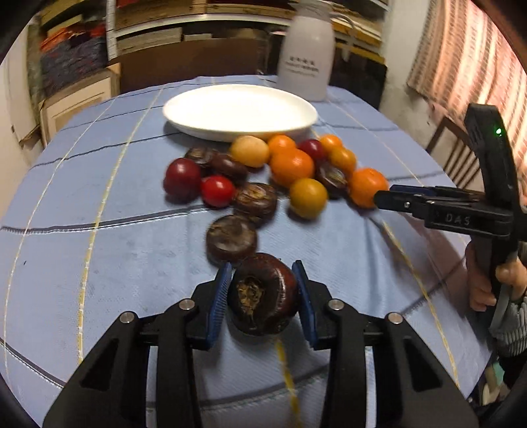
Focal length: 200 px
Scanning upward from the bottom edge of the image, which of the dark chestnut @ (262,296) or the tall white thermos jug do you hit first? -> the dark chestnut
If the dark chestnut and the tall white thermos jug were slid sideways until both sat on one line of sight from the camera, which would be hidden behind the other, the tall white thermos jug or the dark chestnut? -> the tall white thermos jug
Suppose the robot picks up the small red tomato @ (218,191), then the tall white thermos jug. Which way does its hand move between the picks, left or right? -> right
